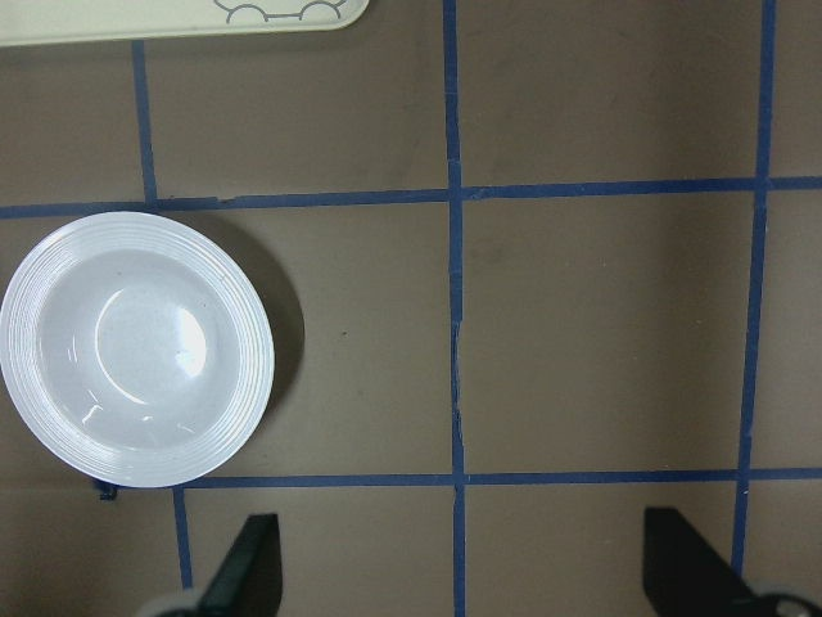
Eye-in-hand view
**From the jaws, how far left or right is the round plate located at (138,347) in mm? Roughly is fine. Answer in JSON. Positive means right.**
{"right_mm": -242}

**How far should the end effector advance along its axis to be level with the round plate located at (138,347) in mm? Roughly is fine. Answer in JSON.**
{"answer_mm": 335}

